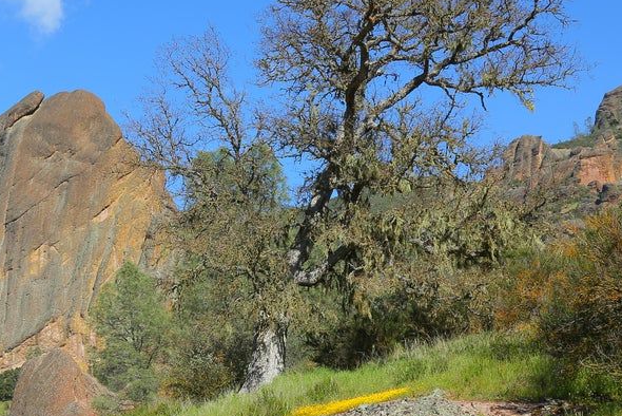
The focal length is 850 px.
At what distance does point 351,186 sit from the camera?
2143cm

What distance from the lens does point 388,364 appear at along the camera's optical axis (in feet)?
58.8

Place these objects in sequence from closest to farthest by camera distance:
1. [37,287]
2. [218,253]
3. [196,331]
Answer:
[218,253] < [196,331] < [37,287]

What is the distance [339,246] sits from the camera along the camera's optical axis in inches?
830

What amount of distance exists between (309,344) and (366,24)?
8378mm

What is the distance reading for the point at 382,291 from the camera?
19688 mm

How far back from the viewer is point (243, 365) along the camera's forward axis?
23632mm

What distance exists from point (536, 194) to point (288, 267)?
20.8 feet

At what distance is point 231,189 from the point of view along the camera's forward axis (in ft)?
72.0

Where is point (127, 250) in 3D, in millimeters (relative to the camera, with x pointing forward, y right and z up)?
(75108, -16415, -3741)

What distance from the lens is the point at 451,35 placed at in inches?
849

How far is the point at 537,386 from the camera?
42.7ft

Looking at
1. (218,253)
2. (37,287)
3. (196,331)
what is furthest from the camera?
(37,287)

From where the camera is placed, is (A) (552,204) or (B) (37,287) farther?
(B) (37,287)

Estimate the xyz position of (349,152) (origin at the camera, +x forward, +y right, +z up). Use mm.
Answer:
(20960, 864, 1287)

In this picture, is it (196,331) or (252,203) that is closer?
(252,203)

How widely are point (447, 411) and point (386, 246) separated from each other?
31.0ft

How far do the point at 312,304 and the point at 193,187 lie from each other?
173 inches

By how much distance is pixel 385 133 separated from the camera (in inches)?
844

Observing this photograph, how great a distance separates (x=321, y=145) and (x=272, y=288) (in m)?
3.69

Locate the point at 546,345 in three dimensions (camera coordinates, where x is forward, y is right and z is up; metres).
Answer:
(13.39, 3.49, -2.09)

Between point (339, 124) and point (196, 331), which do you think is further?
point (196, 331)

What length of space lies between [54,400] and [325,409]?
14.9 m
